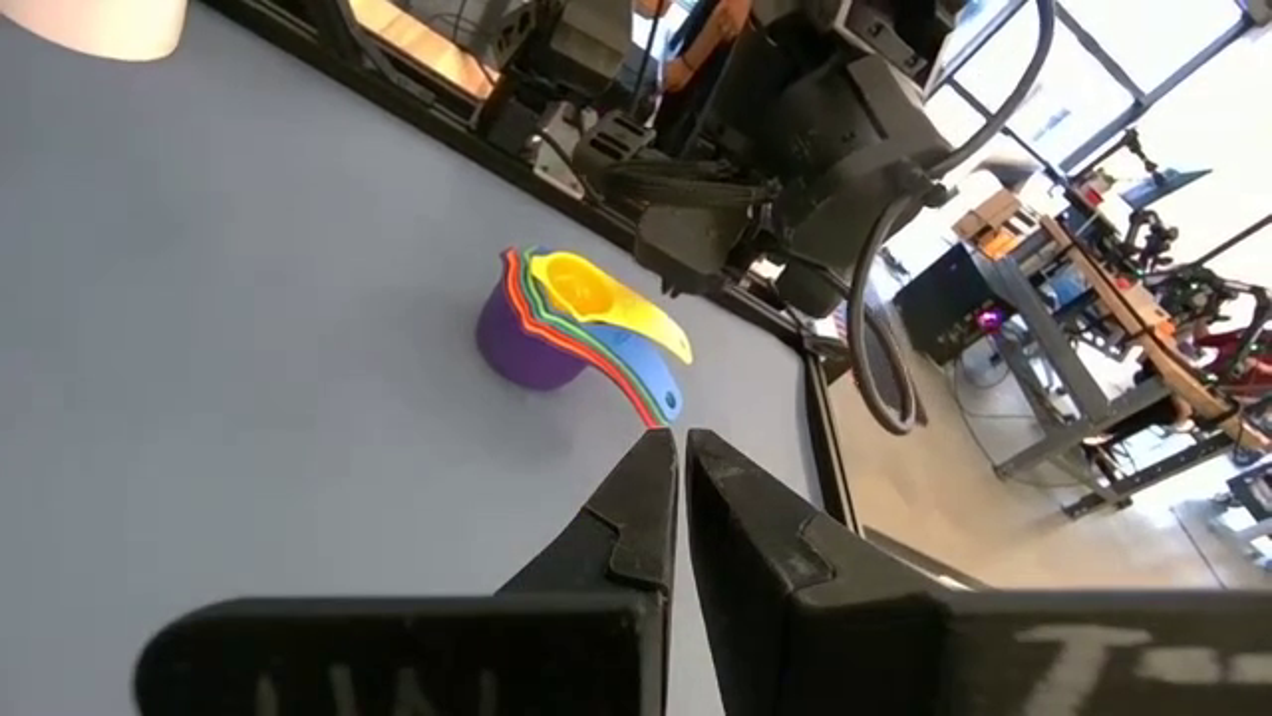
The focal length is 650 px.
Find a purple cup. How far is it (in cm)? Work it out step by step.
Pixel: (519, 355)
Edge pixels: (487, 303), (555, 386)
Size in the image = sqrt((555 - 487)^2 + (386 - 303)^2) = 107 px
True size: about 6.9 cm
Depth = focal length * true size / size in the image = 650 * 6.9 / 107 = 41.9 cm
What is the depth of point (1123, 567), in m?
3.197
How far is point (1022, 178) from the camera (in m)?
4.744
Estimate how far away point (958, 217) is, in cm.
486.6
